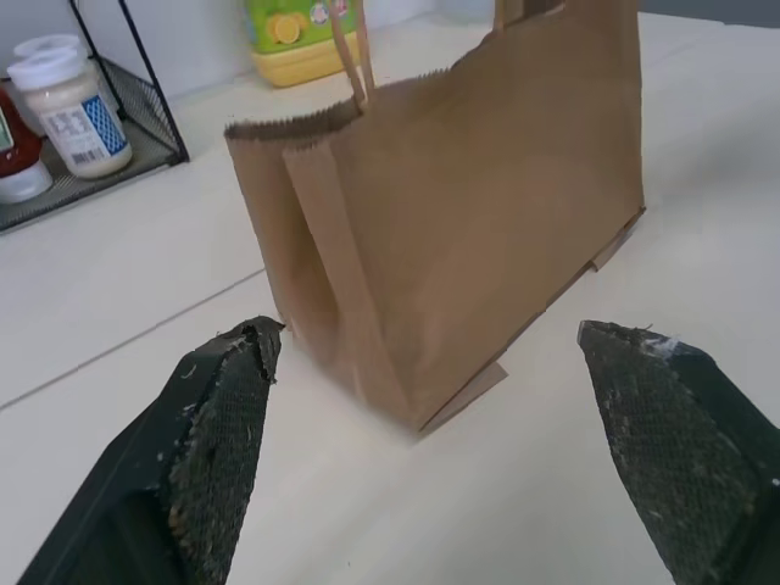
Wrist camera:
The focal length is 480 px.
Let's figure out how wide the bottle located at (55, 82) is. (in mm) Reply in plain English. To fit around the bottle located at (55, 82), the fingers should spread 55 mm.
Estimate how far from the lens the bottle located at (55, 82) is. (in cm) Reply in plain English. From the lens, the bottle located at (55, 82) is about 40.0 cm away.
